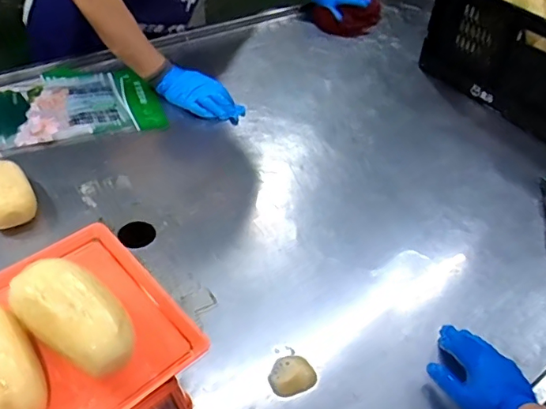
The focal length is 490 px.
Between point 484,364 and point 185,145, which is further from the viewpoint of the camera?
point 185,145

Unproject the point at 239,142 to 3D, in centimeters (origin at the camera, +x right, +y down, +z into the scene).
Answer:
(-6.8, -12.8, 102.3)

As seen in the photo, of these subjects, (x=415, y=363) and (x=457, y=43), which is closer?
(x=415, y=363)

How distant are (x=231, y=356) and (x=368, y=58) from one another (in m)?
0.93

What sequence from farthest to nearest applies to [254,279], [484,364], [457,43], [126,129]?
[457,43] > [126,129] > [254,279] > [484,364]

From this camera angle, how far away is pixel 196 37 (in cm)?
130.4

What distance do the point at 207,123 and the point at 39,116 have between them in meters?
0.34

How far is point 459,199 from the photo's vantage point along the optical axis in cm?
93.6

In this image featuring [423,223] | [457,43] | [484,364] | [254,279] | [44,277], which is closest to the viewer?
[44,277]

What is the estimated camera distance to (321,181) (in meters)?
0.94

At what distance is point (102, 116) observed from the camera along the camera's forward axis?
1.03 m

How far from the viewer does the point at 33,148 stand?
951 mm

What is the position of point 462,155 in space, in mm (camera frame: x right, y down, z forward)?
(406, -104, 1043)

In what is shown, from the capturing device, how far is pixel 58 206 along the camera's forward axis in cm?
84.2

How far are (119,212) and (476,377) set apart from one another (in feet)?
1.97

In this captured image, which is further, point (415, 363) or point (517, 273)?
point (517, 273)

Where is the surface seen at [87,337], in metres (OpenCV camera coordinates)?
(-0.174, 0.125, 0.470)

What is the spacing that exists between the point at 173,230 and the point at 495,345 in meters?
0.52

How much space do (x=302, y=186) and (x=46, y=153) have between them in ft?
1.61

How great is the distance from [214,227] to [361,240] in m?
0.25

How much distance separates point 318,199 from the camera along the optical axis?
0.91m

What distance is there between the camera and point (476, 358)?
2.058 feet

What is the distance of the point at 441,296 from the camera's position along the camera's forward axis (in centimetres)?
75.4
